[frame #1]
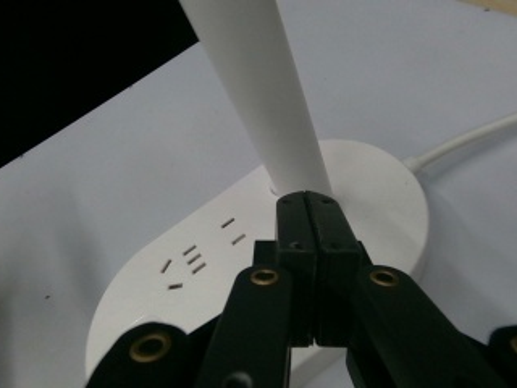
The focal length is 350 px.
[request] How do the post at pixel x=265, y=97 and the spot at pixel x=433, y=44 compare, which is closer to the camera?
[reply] The post at pixel x=265, y=97
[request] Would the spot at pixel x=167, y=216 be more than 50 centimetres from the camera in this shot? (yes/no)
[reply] No
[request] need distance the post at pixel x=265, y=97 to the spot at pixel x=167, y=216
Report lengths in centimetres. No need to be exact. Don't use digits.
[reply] Sixteen centimetres
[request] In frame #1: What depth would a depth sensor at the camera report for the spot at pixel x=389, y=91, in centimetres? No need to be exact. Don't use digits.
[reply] Twenty-four centimetres
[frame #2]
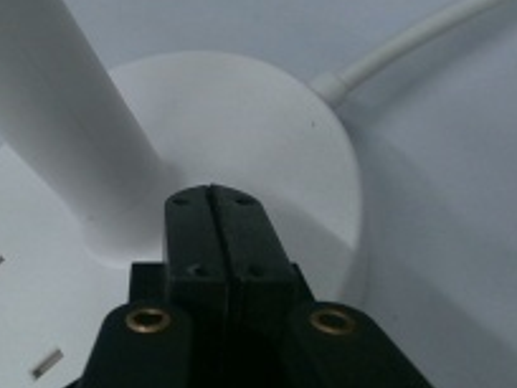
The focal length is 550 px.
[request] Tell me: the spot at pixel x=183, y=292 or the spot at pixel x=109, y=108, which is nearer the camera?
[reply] The spot at pixel x=183, y=292
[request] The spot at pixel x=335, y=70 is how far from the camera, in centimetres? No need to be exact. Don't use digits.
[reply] Eighteen centimetres
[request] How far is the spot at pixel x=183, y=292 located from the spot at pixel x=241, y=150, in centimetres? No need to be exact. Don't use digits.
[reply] Six centimetres
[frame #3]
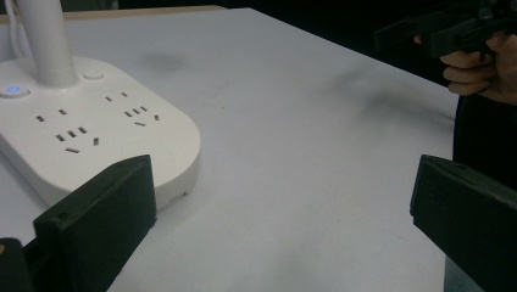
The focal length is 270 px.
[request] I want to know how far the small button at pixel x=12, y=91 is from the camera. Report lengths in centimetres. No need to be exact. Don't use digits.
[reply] Eighteen centimetres
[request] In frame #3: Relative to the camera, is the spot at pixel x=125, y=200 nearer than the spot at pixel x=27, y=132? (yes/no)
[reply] Yes
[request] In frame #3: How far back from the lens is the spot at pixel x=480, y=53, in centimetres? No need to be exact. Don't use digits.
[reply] Thirty centimetres
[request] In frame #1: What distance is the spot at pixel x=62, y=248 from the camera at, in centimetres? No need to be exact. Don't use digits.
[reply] Twenty-six centimetres
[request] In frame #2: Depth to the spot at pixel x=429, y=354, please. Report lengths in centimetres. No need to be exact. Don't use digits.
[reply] Thirteen centimetres
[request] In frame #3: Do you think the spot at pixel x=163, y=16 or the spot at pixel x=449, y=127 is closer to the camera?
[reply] The spot at pixel x=449, y=127
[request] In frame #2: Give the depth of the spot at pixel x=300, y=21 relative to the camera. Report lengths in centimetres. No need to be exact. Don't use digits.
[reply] Nineteen centimetres
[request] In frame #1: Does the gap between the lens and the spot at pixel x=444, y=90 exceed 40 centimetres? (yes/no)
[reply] No
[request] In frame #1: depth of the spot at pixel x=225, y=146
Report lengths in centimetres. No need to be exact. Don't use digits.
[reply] Twenty-seven centimetres
